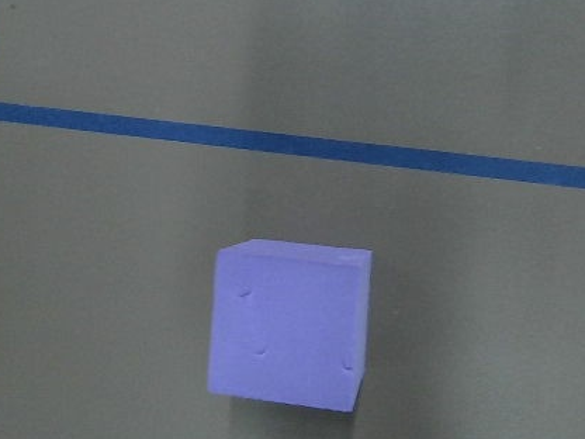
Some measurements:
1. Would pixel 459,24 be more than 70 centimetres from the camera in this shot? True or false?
false
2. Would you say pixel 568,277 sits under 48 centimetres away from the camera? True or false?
true
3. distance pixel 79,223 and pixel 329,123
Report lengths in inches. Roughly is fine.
Just about 6 inches.
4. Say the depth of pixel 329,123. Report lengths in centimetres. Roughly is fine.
Close to 32 centimetres.
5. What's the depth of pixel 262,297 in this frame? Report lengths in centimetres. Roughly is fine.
Close to 27 centimetres.
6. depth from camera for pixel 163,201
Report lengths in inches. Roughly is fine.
The camera is 13 inches from pixel 163,201.
